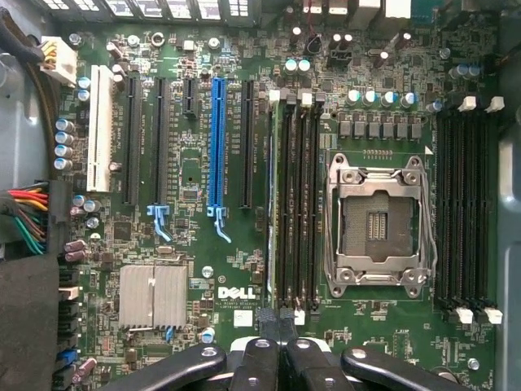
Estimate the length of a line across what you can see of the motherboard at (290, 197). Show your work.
True size ≈ 30.4 cm
Edge pixels: (74, 197), (492, 197)
Size in pixels = 492 - 74 = 418 px
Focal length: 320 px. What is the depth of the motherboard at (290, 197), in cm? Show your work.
Depth = focal length * true size / size in pixels = 320 * 30.4 / 418 = 23.3 cm
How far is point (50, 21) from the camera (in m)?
0.23
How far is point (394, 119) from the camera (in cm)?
23.6
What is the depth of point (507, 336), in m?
0.23
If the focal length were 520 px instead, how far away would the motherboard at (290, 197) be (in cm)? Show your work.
Depth = focal length * true size / size in pixels = 520 * 30.4 / 418 = 37.8 cm
